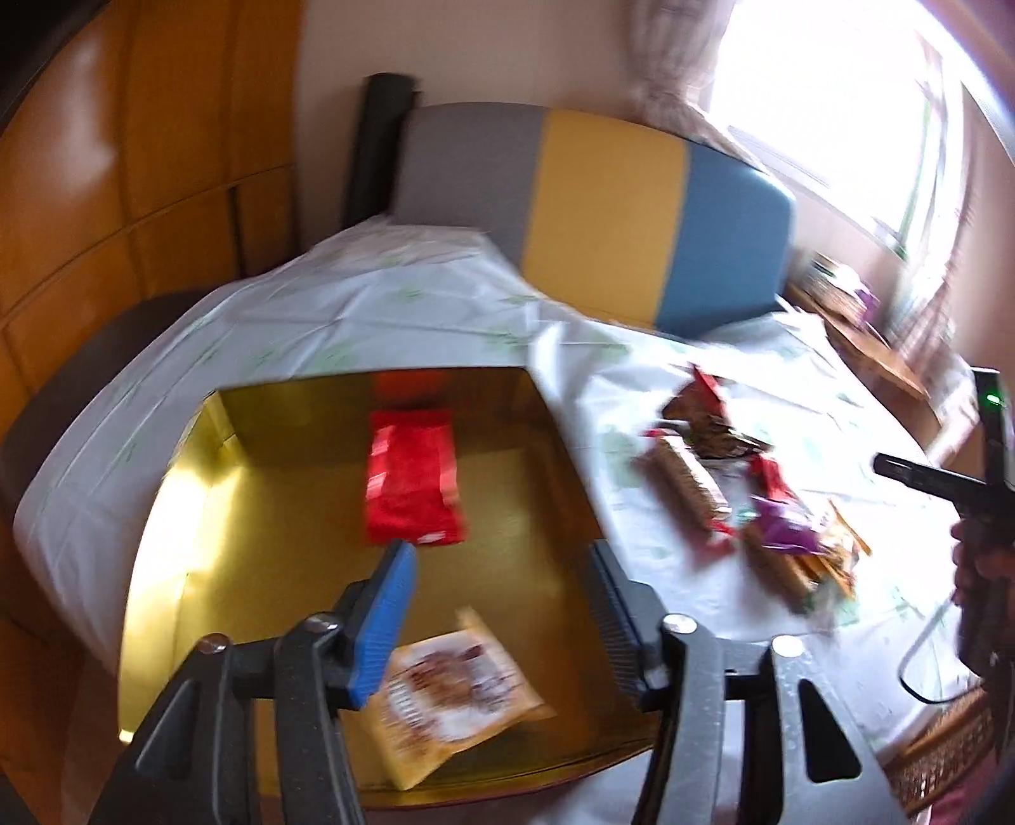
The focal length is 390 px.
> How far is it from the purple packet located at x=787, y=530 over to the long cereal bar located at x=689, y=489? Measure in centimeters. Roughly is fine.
The distance is about 9 cm.
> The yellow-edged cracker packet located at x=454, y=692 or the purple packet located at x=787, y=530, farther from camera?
That would be the purple packet.
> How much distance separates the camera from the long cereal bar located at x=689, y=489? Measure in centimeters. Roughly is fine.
28 cm or so.
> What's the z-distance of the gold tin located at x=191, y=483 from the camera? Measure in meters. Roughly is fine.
0.22 m or so.
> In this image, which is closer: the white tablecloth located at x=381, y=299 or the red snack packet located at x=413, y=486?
The red snack packet is closer to the camera.
